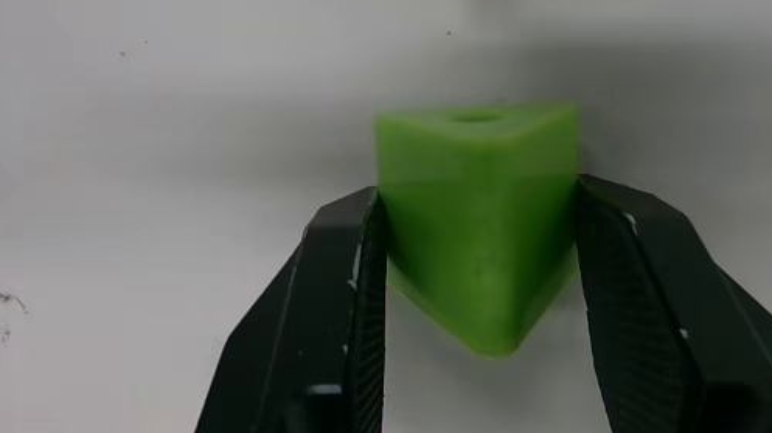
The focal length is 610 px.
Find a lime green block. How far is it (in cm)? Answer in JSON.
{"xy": [476, 210], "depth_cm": 7.7}
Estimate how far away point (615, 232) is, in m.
0.077
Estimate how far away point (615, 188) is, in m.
0.088
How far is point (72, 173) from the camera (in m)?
0.114
